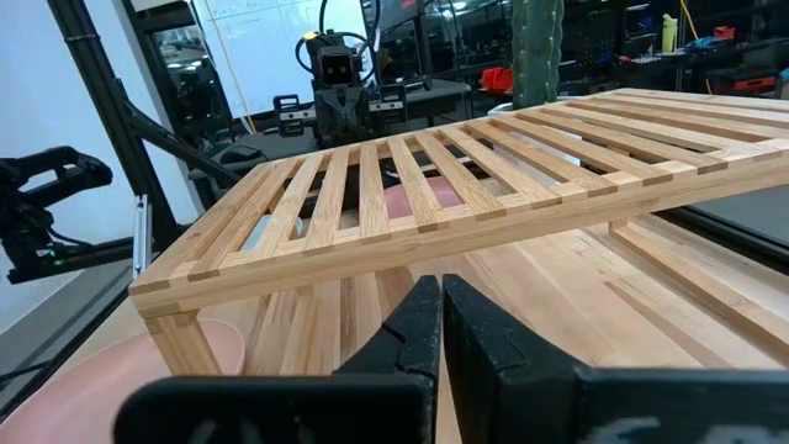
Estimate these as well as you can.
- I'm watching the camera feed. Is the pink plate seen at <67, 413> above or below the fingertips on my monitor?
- Below.
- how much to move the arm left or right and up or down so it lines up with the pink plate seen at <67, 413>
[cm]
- Left 31.5 cm and down 23.5 cm.
